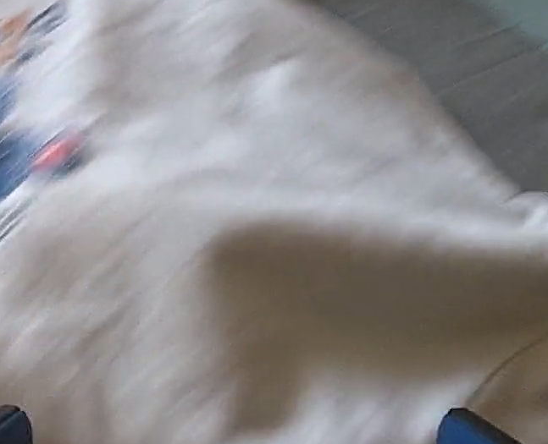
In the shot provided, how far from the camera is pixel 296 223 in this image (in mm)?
221

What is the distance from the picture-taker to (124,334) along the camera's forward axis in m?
0.207

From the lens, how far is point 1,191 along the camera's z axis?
0.812 feet

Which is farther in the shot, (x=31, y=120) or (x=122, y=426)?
(x=31, y=120)

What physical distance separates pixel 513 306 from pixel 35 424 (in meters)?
0.186

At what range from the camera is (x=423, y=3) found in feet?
1.151

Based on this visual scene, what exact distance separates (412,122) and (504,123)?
53 mm

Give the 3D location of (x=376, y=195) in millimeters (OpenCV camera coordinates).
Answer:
(44, -11, 268)

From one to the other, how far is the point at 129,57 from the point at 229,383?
0.184 metres

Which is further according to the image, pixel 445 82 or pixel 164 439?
pixel 445 82

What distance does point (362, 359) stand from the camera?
219 mm

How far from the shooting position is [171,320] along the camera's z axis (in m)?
0.207

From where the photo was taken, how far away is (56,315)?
0.691ft

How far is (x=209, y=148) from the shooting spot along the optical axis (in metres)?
0.279

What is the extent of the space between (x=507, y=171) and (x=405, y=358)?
11.7cm

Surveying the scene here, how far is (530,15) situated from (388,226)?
21.4 centimetres

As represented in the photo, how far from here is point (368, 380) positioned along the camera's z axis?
21.8 cm

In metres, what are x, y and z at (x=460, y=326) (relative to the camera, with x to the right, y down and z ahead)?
(0.071, 0.039, 0.230)

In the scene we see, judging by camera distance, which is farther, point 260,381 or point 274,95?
point 274,95

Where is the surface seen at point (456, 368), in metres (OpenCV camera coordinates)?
(0.069, 0.054, 0.226)

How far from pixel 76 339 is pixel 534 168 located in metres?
0.222
